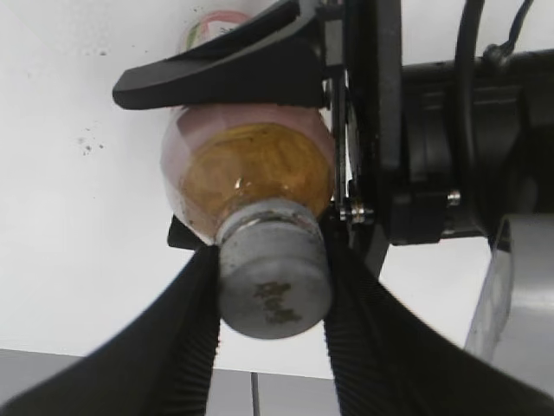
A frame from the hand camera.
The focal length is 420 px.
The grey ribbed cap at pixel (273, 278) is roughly 2.7 centimetres across.
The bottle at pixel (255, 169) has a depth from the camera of 12.4 centimetres.
